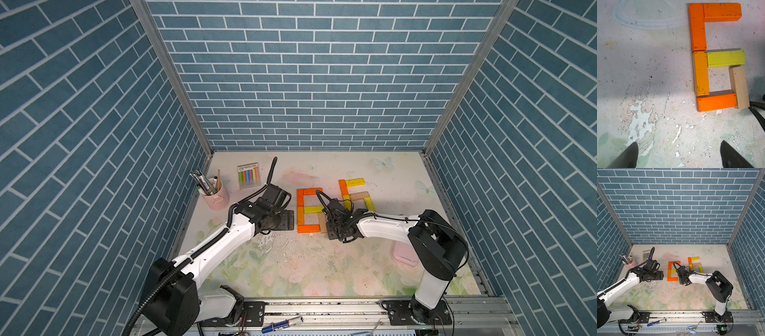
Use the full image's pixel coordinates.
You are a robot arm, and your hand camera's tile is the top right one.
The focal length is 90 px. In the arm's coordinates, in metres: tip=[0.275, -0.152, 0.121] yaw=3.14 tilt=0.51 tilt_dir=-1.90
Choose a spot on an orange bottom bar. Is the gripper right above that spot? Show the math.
Orange bottom bar: at (717, 102)
Where the gripper would land: (670, 115)
Error right in the picture ≈ 0.101 m
Error up in the picture ≈ 0.024 m
Picture right, in the arm's axes = (cos(yaw), sin(yaw)) = (cos(3.14), sin(3.14)) = (-1.000, 0.002)
Picture up, in the arm's axes = (-sin(yaw), cos(yaw)) = (-0.002, -1.000)
Move = error right × picture right + error up × picture up = 0.101 × (-1.000, 0.002) + 0.024 × (-0.002, -1.000) = (-0.101, -0.024) m
Target = tip + move = (0.275, -0.152) + (-0.101, -0.024) = (0.174, -0.176) m
Length of the move = √((-0.101)² + (-0.024)²) = 0.104 m
Lined up (within 0.02 m)? 0.104 ≥ 0.02, so no
